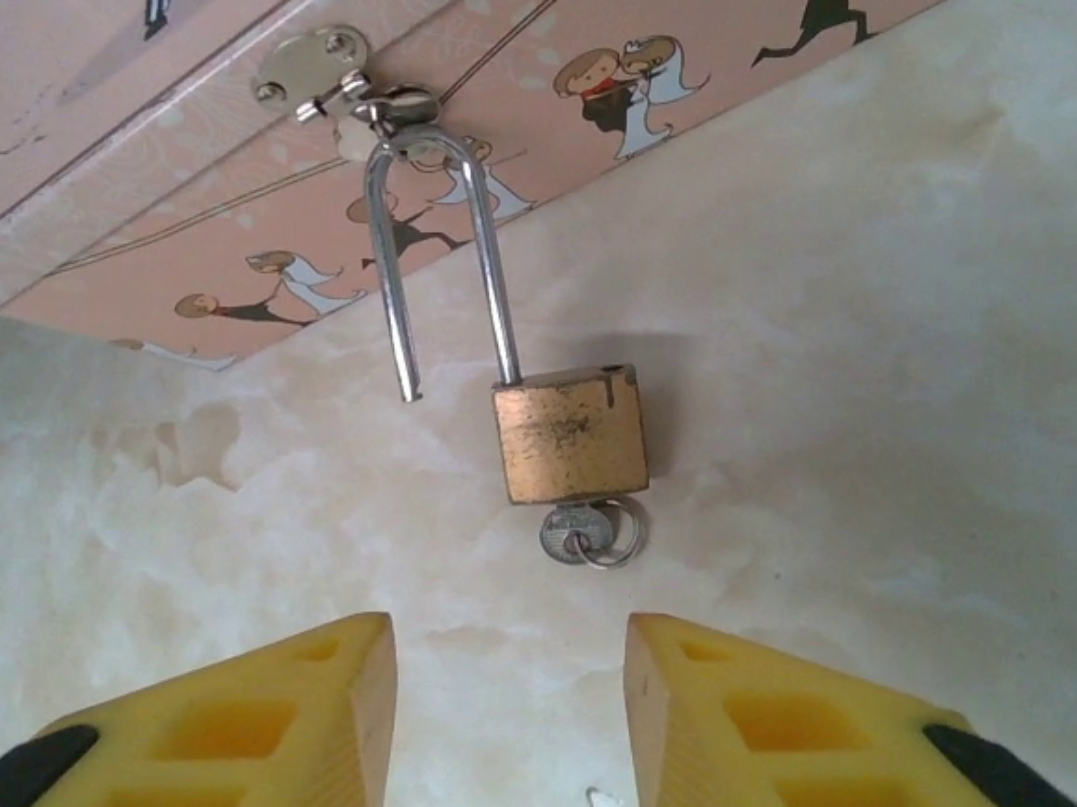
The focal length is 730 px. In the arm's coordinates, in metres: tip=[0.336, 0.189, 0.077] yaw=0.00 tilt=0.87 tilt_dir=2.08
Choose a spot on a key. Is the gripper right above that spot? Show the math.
Key: pixel (575, 530)
Where the gripper would land: (673, 624)
Offset right in the picture ≈ -0.020 m
Offset up in the picture ≈ 0.020 m
Picture right, in the arm's axes = (cos(yaw), sin(yaw)) = (cos(0.00), sin(0.00)) = (1.000, 0.000)
Picture up, in the arm's axes = (-sin(yaw), cos(yaw)) = (0.000, 1.000)
Move = offset right · picture right + offset up · picture up = -0.020 · (1.000, 0.000) + 0.020 · (0.000, 1.000) = (-0.020, 0.020) m
Goal = tip + move = (0.336, 0.189) + (-0.020, 0.020) = (0.316, 0.209) m
Distance to move = √((-0.020)² + 0.020²) = 0.028 m
Lined up (within 0.02 m)? 0.028 ≥ 0.02, so no
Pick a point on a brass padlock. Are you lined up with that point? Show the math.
Brass padlock: pixel (571, 436)
Where the gripper would land: (673, 624)
Offset right in the picture ≈ -0.010 m
Offset up in the picture ≈ 0.036 m
Picture right, in the arm's axes = (cos(yaw), sin(yaw)) = (cos(0.00), sin(0.00)) = (1.000, 0.000)
Picture up, in the arm's axes = (-sin(yaw), cos(yaw)) = (0.000, 1.000)
Move = offset right · picture right + offset up · picture up = -0.010 · (1.000, 0.000) + 0.036 · (0.000, 1.000) = (-0.010, 0.036) m
Goal = tip + move = (0.336, 0.189) + (-0.010, 0.036) = (0.326, 0.225) m
Distance to move = √((-0.010)² + 0.036²) = 0.037 m
Lined up (within 0.02 m)? 0.037 ≥ 0.02, so no
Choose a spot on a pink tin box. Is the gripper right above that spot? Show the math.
Pink tin box: pixel (80, 88)
Where the gripper would land: (673, 624)
Offset right in the picture ≈ -0.083 m
Offset up in the picture ≈ 0.102 m
Picture right, in the arm's axes = (cos(yaw), sin(yaw)) = (cos(0.00), sin(0.00)) = (1.000, 0.000)
Picture up, in the arm's axes = (-sin(yaw), cos(yaw)) = (0.000, 1.000)
Move = offset right · picture right + offset up · picture up = -0.083 · (1.000, 0.000) + 0.102 · (0.000, 1.000) = (-0.083, 0.102) m
Goal = tip + move = (0.336, 0.189) + (-0.083, 0.102) = (0.253, 0.291) m
Distance to move = √((-0.083)² + 0.102²) = 0.132 m
Lined up (within 0.02 m)? 0.132 ≥ 0.02, so no
